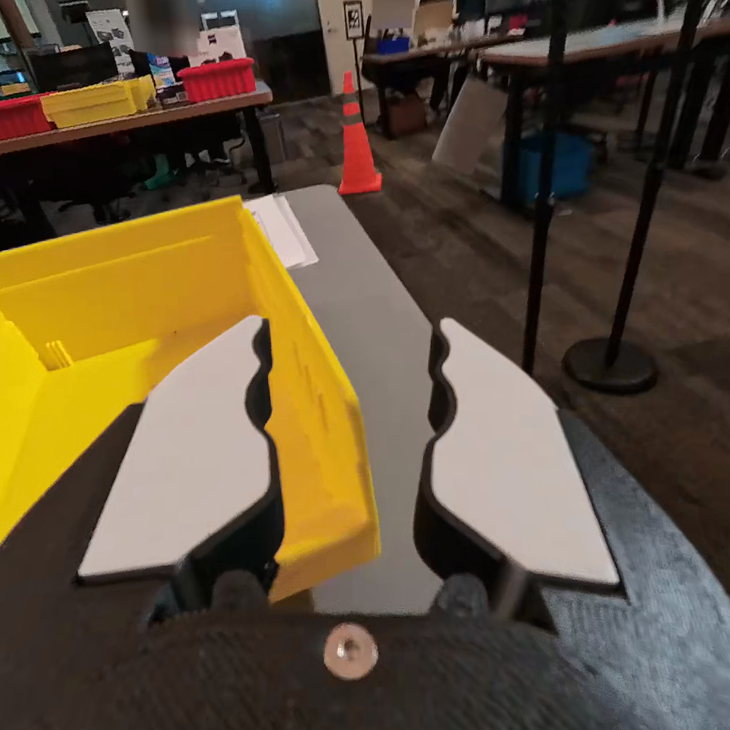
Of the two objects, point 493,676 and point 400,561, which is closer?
point 493,676

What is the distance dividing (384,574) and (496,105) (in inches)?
105.44

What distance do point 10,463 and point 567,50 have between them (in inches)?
87.79

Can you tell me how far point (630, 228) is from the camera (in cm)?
204.4

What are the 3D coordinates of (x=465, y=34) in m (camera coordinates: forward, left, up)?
(3.929, -0.910, 3.041)

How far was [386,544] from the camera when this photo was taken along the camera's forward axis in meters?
0.22

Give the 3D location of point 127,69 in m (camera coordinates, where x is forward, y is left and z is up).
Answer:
(2.552, 1.446, 1.801)

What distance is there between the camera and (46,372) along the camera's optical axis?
1.196ft

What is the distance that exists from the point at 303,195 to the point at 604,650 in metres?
0.70

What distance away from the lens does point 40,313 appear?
34.4 centimetres

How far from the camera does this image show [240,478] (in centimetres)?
7.6

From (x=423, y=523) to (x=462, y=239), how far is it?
7.387ft

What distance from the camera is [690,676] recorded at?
0.182 ft

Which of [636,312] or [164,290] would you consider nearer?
[164,290]

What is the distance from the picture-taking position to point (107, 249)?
0.34m

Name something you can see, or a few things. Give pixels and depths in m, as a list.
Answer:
- orange cone [356,140]: 2.810 m

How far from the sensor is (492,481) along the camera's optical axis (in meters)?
0.08

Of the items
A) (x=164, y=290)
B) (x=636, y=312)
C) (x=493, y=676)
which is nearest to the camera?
(x=493, y=676)
